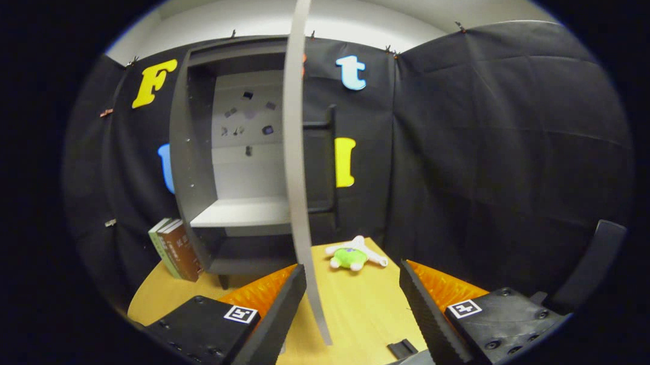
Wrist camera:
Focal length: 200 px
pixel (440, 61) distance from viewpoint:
704 millimetres
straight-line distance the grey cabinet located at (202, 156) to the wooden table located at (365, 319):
823 millimetres
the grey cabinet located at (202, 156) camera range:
626 millimetres
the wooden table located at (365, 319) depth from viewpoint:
446 millimetres
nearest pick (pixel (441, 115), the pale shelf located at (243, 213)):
the pale shelf located at (243, 213)
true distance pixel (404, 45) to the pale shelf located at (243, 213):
1581 millimetres
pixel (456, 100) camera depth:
690 millimetres
